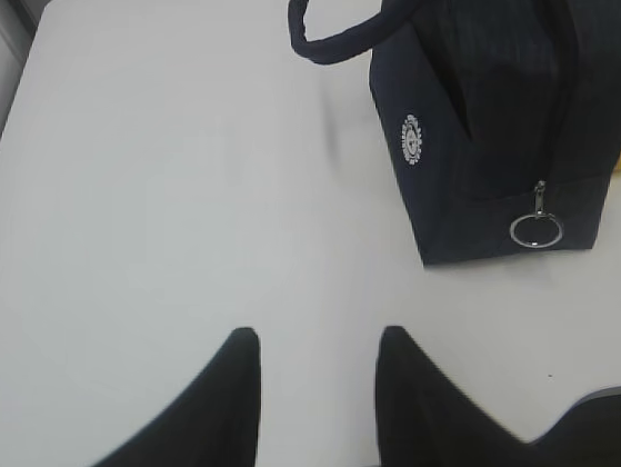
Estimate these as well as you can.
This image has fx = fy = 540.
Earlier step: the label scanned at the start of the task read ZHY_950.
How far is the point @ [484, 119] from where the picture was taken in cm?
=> 29 cm
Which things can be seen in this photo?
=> A dark fabric item with a ring and a printed emblem, a pale flat surface, and two black gripper fingers are in view.
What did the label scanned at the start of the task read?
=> ZHY_950
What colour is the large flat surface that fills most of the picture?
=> The large flat surface is white.
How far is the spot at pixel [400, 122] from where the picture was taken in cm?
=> 41 cm
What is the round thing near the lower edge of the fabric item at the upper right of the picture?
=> A metal ring
